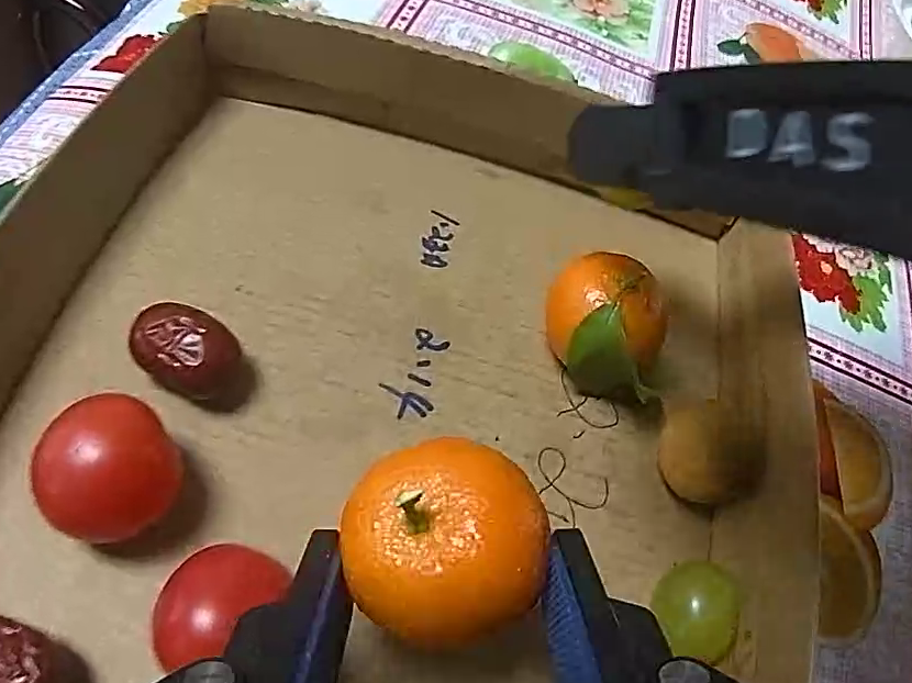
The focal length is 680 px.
**Question:** Camera's view: is leftward or rightward the way to push the brown longan so it ends up touching the orange tangerine located at (442, 540)?
**Answer:** Leftward

**Question:** Tracing a straight line with your finger from the orange tangerine located at (442, 540) toward the brown longan, do you move right or left?
**Answer:** Right

**Question:** If the leafed tangerine located at (604, 313) were moved to exactly where the orange tangerine located at (442, 540) is, would it look smaller in the photo?
**Answer:** No

**Question:** Applying a synthetic depth-of-field filter focused right near the lens, which would lose more detail, the brown longan or the orange tangerine located at (442, 540)?
**Answer:** The brown longan

